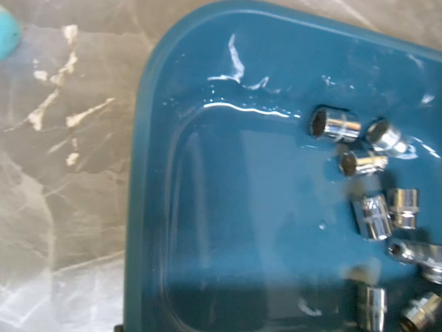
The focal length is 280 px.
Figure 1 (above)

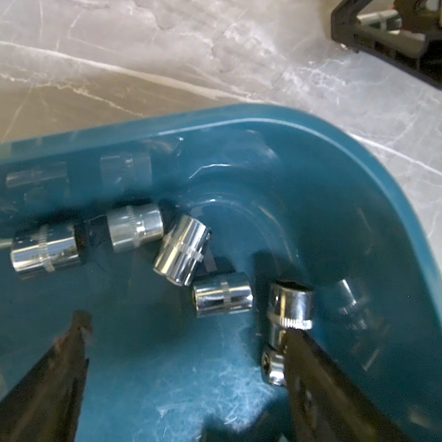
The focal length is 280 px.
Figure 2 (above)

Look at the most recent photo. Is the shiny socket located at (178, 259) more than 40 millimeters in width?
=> no
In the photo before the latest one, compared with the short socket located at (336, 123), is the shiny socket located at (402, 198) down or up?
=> down
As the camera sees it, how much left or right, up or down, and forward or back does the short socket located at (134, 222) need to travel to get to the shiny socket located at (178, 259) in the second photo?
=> right: 18 millimeters, down: 15 millimeters and forward: 1 millimeter
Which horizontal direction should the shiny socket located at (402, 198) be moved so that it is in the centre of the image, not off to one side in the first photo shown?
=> left
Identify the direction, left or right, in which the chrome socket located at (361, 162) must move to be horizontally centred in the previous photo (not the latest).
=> left
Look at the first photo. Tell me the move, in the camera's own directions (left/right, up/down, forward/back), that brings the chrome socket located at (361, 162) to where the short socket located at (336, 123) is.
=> left: 21 millimeters, up: 22 millimeters and back: 10 millimeters
